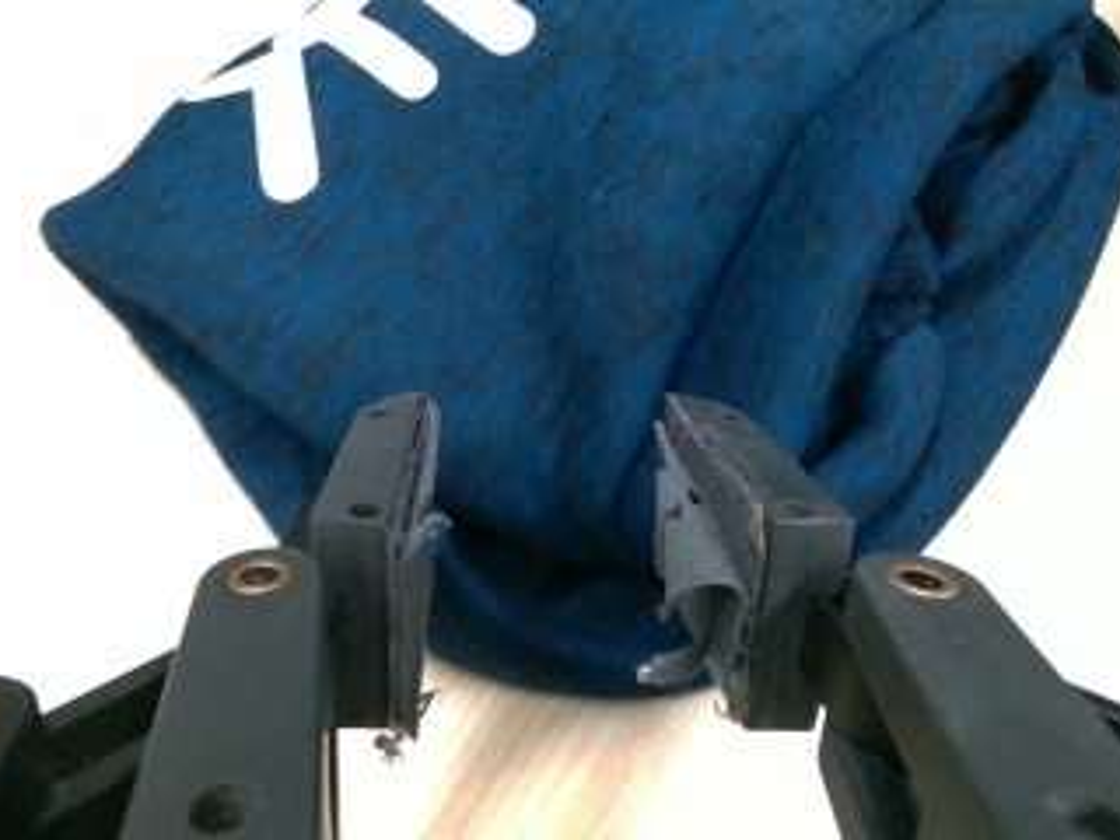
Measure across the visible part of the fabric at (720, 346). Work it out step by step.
True span ≈ 18.1 cm
Opposite edges: (141, 346), (1055, 346)
Apparent span = 1055 - 141 = 914 px
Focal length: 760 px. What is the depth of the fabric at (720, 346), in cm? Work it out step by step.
Depth = focal length × true span / apparent span = 760 × 18.1 / 914 = 15.1 cm
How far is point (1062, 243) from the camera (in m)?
0.156
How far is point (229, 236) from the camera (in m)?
0.135
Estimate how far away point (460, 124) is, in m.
0.145
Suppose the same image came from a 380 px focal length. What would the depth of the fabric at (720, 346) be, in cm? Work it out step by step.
Depth = focal length × true span / apparent span = 380 × 18.1 / 914 = 7.5 cm
